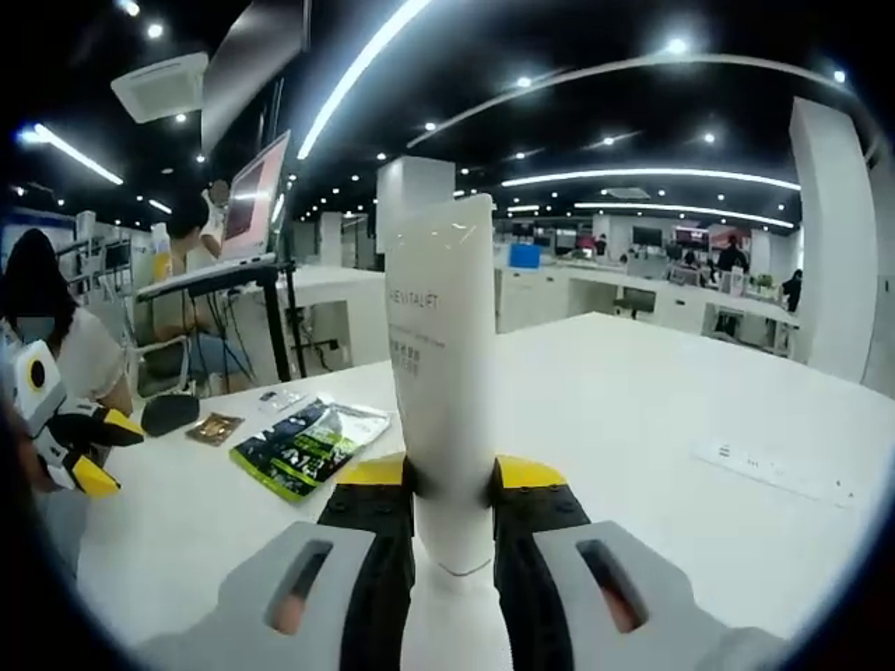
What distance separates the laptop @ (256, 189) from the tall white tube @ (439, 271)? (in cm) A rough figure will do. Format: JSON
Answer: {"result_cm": 61}
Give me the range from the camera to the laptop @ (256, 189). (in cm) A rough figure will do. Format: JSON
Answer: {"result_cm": 46}
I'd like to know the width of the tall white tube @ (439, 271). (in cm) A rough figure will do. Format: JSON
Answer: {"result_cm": 3}
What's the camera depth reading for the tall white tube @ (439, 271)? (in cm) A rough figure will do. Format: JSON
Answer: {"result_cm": 8}
